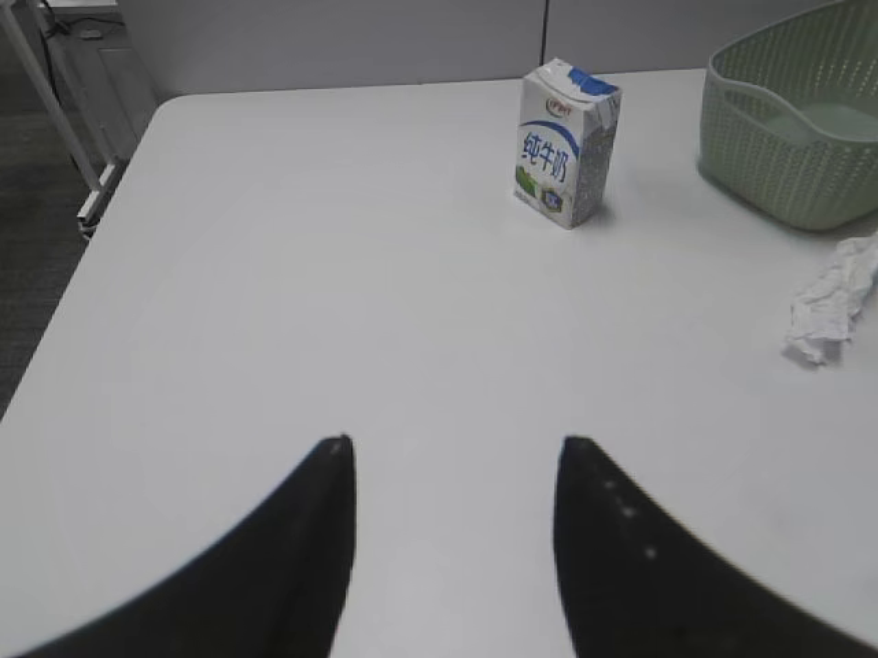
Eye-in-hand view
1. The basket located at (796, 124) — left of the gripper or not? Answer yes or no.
no
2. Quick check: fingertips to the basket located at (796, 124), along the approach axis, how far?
I'd say 366 millimetres.
